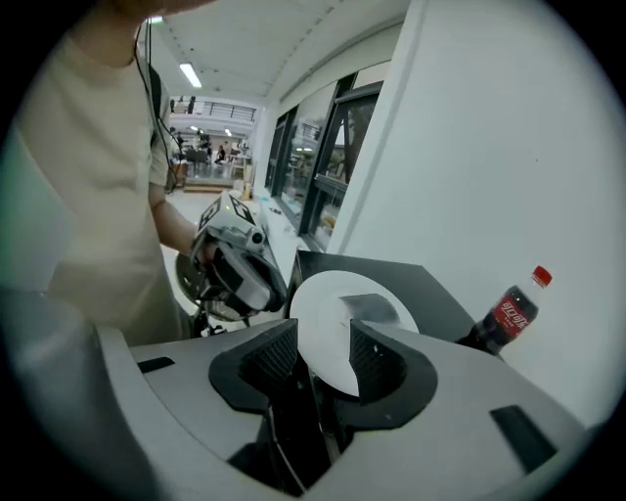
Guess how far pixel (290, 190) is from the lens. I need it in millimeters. 2298 mm
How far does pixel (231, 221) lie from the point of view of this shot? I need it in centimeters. 18.9 cm
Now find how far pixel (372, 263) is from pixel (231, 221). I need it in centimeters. 26.1 cm
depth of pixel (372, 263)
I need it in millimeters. 289 mm
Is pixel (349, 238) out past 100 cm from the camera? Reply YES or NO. NO
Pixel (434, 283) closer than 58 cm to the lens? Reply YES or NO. YES
